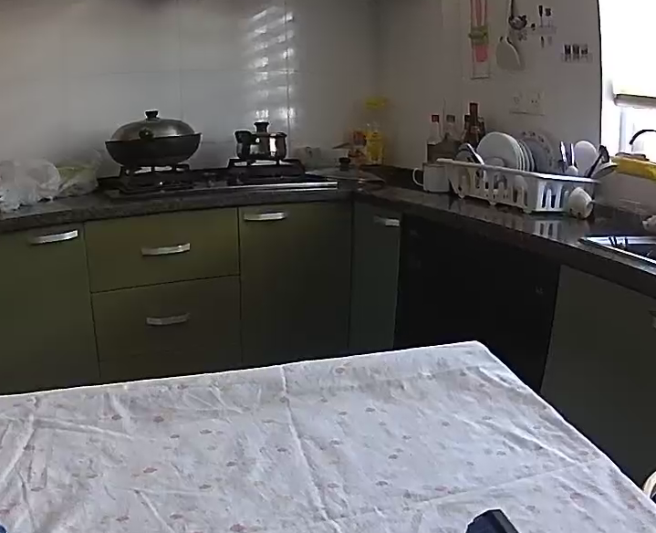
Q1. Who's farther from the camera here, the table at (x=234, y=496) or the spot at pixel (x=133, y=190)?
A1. the spot at pixel (x=133, y=190)

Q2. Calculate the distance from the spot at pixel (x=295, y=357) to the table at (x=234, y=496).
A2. 1.49 m

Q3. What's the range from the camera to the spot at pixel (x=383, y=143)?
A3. 2.39 m

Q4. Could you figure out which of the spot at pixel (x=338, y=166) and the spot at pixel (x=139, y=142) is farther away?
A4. the spot at pixel (x=338, y=166)

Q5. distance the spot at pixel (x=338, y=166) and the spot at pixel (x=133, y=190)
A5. 0.78 m

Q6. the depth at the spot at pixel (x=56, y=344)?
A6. 1.51 m

